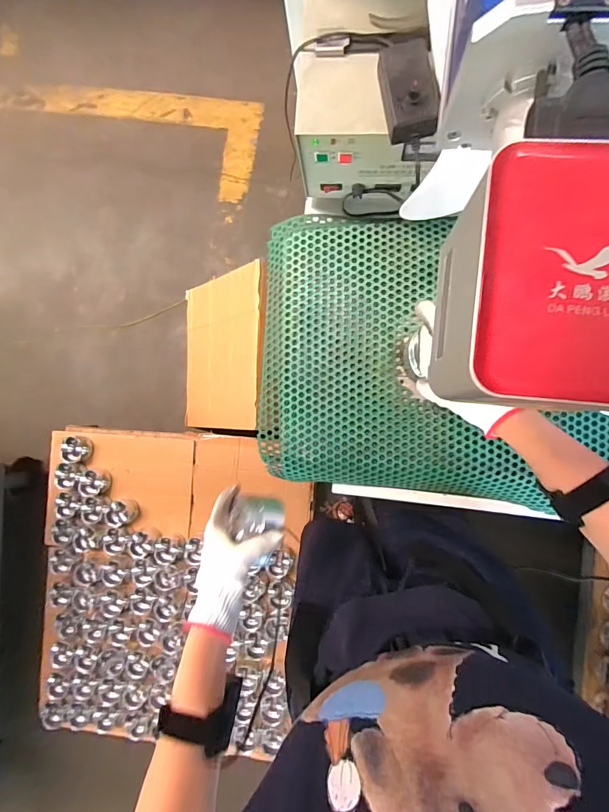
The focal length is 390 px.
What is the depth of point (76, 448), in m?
1.240
